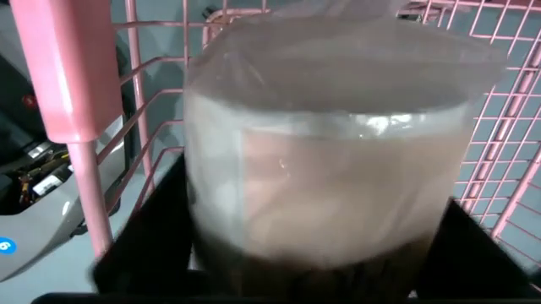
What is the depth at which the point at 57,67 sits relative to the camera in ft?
0.287

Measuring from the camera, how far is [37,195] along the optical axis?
672 millimetres

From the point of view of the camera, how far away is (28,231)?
64.4 cm

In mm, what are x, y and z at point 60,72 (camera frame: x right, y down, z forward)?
(-65, -25, 88)

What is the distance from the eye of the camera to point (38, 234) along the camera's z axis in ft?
2.130

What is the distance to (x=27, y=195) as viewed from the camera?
0.681 m

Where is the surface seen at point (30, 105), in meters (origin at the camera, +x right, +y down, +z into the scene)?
(-0.443, -0.089, 0.530)

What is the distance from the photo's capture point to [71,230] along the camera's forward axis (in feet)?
2.228

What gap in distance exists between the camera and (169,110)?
0.710m

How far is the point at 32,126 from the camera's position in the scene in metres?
0.567

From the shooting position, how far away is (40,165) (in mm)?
702
